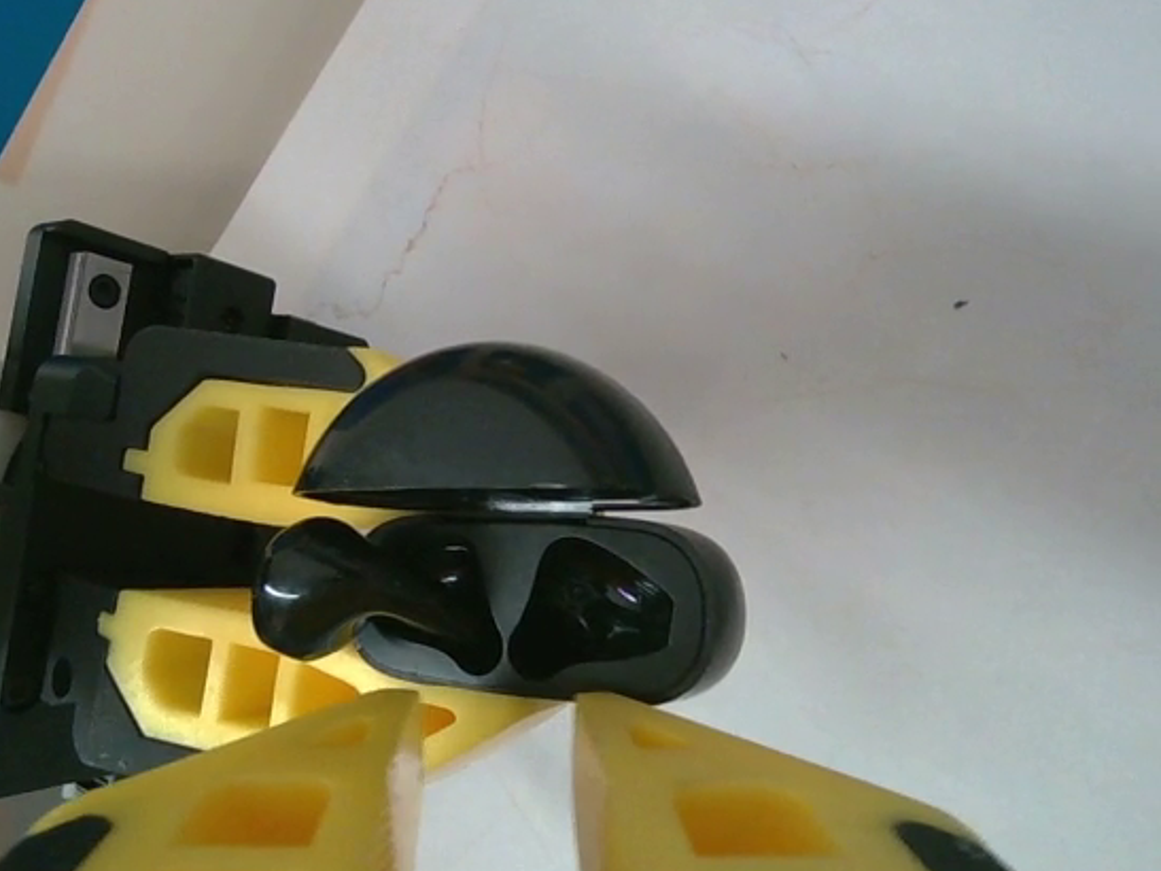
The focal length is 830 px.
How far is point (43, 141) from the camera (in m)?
0.556
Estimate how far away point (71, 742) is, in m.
0.137
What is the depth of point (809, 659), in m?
0.248
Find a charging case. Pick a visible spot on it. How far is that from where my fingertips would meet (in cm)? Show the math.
Where the fingertips would meet: pixel (497, 730), depth ≈ 9.4 cm
Charging case: pixel (661, 623), depth ≈ 8.6 cm
Ahead = object depth − fingertip depth = 8.6 − 9.4 = -0.8 cm
Right of the fingertips ≈ 1.7 cm
Down from the fingertips ≈ -1.4 cm
Straight-line distance = √(ahead² + right² + down²) = √((-0.8)² + 1.7² + (-1.4)²) = 2.3 cm
